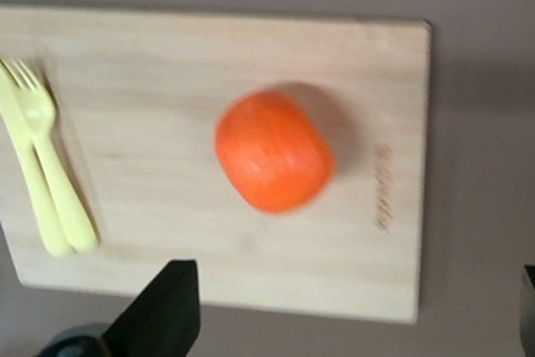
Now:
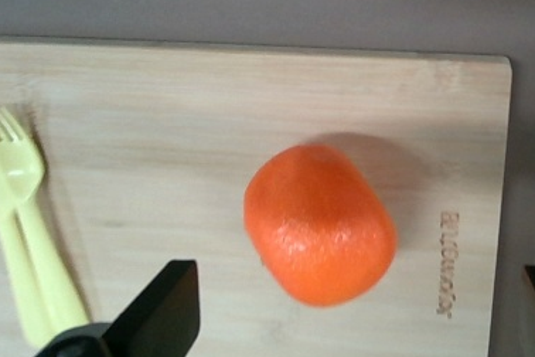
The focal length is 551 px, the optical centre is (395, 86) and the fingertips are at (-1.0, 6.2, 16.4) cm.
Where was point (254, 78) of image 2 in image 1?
[222, 38]
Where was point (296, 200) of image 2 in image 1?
[254, 135]
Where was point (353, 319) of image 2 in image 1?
[308, 232]
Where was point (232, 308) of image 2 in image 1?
[213, 224]
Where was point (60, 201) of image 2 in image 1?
[69, 138]
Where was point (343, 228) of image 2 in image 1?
[289, 156]
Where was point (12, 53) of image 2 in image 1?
[25, 16]
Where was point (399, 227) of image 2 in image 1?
[342, 157]
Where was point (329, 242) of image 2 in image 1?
[280, 168]
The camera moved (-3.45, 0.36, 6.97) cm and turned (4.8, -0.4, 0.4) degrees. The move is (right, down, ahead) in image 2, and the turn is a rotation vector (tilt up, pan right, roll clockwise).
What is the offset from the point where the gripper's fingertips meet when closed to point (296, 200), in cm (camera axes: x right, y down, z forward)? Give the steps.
In image 1: (254, 135)
Lens distortion: small
Without the rotation = (254, 135) rotated by (-4.8, 0.4, -0.4) degrees = (257, 183)
Parallax in x = 257 - 296 = -39 px
Pixels from centre = 257 - 395 = -138 px
Depth = (focal length × move right - pixels from centre × move ahead) / parallax = (551 × (-3.45) - (-138) × 6.97) / (-39) = (-1900.95 - (-961.86)) / (-39) = -939.09 / (-39) = 24.1 cm
Right of the camera = (x - centre x) × depth / focal length = (296 - 395) × 24.1 / 551 = -4.3 cm
Down from the camera = (y - centre y) × depth / focal length = (200 - 86) × 24.1 / 551 = 5.0 cm
From the fingertips = (right, down, depth) - fingertips = (-4.3, 5.0, 24.1) - (-1.0, 6.2, 16.4) = (-3.3, -1.2, 7.7) cm
Would closing now pinch that exact spot? no
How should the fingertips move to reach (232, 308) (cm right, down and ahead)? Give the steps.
In image 1: (213, 224)
Lens distortion: small
Without the rotation = (213, 224) rotated by (-4.8, 0.4, -0.4) degrees = (214, 275)
Parallax in y = 275 - 308 = -33 px
Pixels from centre = 275 - 86 = 189 px
Depth = (focal length × move down - pixels from centre × move ahead) / parallax = (551 × 0.36 - 189 × 6.97) / (-33) = (198.36 - 1317.33) / (-33) = -1118.97 / (-33) = 33.9 cm
Right of the camera = (x - centre x) × depth / focal length = (232 - 395) × 33.9 / 551 = -10.0 cm
Down from the camera = (y - centre y) × depth / focal length = (308 - 86) × 33.9 / 551 = 13.7 cm
From the fingertips = (right, down, depth) - fingertips = (-10.0, 13.7, 33.9) - (-1.0, 6.2, 16.4) = (-9.0, 7.5, 17.5) cm
Would closing now pinch that exact spot? no
